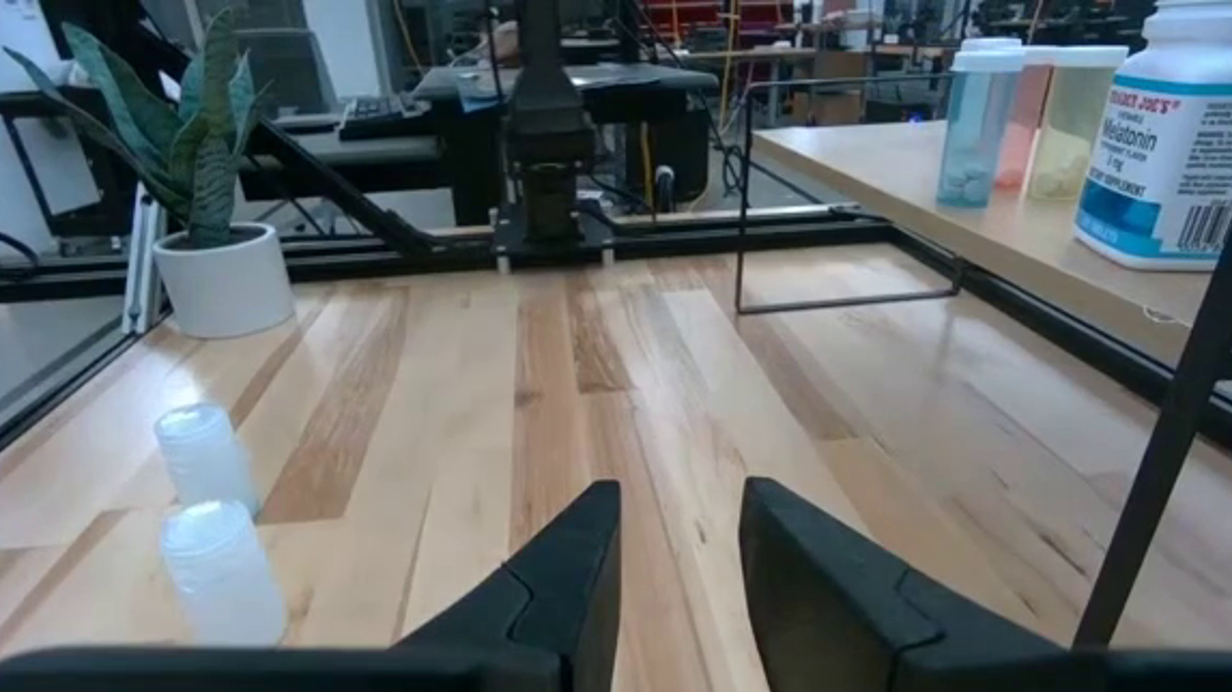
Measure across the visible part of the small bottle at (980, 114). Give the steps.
Real size ≈ 6.2 cm
Endpoints: (970, 205), (988, 50)
Size in the image = √((988 - 970)² + (205 - 50)²) = 156 px
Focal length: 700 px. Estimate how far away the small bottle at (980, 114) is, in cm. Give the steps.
Depth = focal length · real size / size in the image = 700 · 6.2 / 156 = 27.8 cm
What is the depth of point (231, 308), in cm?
58.7
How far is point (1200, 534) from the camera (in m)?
0.330
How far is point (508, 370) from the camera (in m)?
0.516
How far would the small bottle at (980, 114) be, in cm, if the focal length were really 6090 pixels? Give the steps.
Depth = focal length · real size / size in the image = 6090 · 6.2 / 156 = 242.0 cm
